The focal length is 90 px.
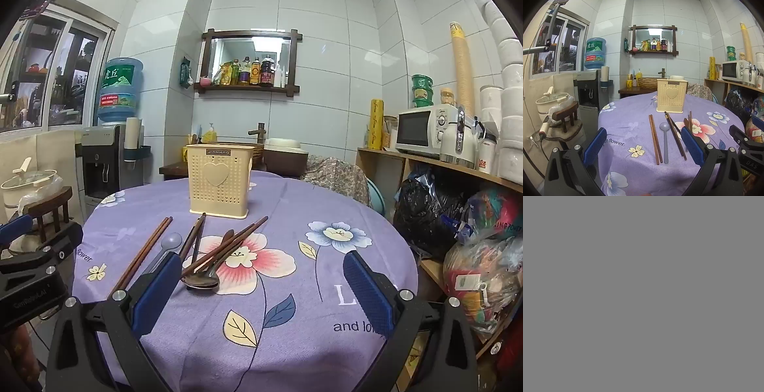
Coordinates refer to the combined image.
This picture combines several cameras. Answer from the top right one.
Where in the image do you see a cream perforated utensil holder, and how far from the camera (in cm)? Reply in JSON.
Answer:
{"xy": [671, 96], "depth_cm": 40.9}

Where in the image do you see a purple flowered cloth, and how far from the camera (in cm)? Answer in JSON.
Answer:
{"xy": [637, 120], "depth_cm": 35.3}

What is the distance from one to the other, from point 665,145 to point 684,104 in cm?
39.8

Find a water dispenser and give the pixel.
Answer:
(589, 88)

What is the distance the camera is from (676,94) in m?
0.403

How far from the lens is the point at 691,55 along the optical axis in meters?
1.238

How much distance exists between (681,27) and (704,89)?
44.83 inches

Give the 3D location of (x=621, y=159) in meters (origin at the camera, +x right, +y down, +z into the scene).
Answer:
(-0.049, 0.130, 0.174)

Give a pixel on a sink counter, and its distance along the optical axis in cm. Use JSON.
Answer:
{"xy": [631, 91], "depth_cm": 105.7}

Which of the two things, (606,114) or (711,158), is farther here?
(606,114)

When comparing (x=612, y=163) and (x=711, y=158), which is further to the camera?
(x=612, y=163)

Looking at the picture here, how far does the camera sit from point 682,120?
35.4cm

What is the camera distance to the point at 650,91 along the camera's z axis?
3.353 ft

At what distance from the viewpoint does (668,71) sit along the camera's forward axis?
1375 mm

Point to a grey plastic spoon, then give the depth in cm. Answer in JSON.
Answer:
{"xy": [665, 141], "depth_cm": 23.4}

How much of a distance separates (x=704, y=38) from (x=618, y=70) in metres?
1.566

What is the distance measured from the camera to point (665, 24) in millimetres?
1144

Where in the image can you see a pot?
(544,108)

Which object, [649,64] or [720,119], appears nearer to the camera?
[720,119]

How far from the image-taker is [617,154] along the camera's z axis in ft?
0.610

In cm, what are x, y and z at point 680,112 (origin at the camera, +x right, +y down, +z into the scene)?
(17.9, 5.5, 42.3)

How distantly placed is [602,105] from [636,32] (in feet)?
4.249

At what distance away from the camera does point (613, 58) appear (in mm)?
1043
